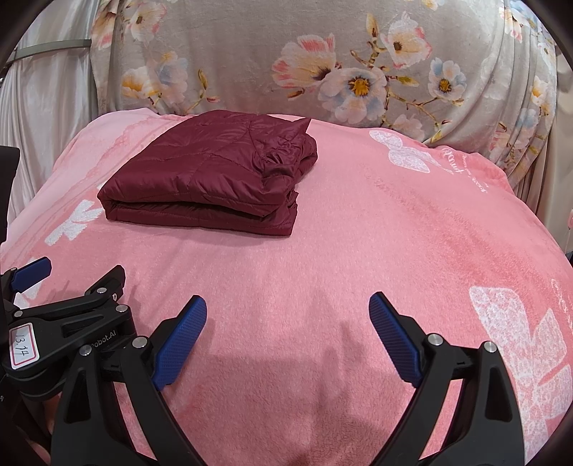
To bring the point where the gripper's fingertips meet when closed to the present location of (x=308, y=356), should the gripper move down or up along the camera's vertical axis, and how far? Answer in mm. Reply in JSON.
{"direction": "down", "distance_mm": 45}

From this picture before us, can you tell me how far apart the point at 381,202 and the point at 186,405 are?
314mm

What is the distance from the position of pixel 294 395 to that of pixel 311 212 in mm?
198

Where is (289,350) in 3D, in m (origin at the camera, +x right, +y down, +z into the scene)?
(0.003, 0.078, 0.131)

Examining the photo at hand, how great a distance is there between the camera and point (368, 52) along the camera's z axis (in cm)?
43.6

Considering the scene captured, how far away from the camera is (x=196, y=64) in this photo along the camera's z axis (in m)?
0.48

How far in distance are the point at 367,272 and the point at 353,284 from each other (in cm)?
2.2

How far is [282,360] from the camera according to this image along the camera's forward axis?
0.409 feet

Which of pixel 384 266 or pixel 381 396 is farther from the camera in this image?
pixel 384 266

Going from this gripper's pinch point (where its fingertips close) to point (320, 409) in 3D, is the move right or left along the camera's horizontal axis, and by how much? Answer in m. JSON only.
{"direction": "right", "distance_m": 0.019}

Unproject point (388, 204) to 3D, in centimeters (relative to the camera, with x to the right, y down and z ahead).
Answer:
(14.5, -4.0, 28.8)

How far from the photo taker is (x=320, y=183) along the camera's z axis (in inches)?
12.74

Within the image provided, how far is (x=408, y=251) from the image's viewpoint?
21.1 centimetres

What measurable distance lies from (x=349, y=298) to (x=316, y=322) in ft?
0.12

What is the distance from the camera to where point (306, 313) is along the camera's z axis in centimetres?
15.5

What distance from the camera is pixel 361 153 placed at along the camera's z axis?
0.44 metres

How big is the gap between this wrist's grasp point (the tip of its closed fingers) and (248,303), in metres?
0.05

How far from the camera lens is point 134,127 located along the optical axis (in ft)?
1.51

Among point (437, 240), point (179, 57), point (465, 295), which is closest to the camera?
point (465, 295)

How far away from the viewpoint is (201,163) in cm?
20.5

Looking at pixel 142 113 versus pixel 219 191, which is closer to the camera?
pixel 219 191

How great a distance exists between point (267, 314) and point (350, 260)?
94 mm

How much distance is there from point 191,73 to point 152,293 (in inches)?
26.14

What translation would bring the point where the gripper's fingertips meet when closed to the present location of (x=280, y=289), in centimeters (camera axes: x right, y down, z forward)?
(-0.5, 0.9, 4.2)

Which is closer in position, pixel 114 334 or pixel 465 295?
pixel 114 334

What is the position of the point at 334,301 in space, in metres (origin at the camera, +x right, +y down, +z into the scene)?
(0.038, 0.054, 0.163)

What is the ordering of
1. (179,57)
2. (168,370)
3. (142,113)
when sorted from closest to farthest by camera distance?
(168,370), (179,57), (142,113)
